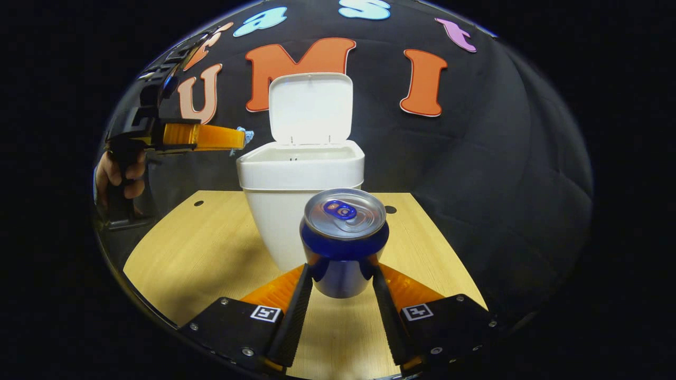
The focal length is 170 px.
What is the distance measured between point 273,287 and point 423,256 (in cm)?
41.1

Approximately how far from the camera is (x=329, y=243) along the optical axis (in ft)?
0.292

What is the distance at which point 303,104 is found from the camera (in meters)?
0.313

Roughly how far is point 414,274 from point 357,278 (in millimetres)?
320

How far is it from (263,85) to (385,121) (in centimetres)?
39.7

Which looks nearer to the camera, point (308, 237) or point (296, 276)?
point (308, 237)

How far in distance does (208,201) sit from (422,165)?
3.042 feet

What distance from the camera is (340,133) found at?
0.358 m

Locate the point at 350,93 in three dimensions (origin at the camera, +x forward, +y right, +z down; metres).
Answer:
(0.297, 0.022, -0.241)

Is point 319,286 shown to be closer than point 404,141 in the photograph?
Yes

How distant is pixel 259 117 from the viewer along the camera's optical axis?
0.446 m

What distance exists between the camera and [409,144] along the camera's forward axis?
20.35 inches

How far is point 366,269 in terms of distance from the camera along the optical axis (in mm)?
103

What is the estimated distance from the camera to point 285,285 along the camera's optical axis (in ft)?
0.331

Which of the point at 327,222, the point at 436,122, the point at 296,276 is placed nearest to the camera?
the point at 327,222

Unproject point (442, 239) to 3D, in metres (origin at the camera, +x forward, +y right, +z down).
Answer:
(0.432, 0.314, 0.158)

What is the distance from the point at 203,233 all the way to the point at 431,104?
919mm

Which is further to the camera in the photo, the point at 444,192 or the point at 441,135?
the point at 444,192

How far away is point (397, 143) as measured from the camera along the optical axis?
51.7cm

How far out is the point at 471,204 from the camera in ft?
1.611

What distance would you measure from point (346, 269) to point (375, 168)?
20.90 inches

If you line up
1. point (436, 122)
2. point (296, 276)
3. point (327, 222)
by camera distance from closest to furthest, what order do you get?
point (327, 222) < point (296, 276) < point (436, 122)

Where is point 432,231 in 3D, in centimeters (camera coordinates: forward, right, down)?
(47.0, 29.7, 13.5)
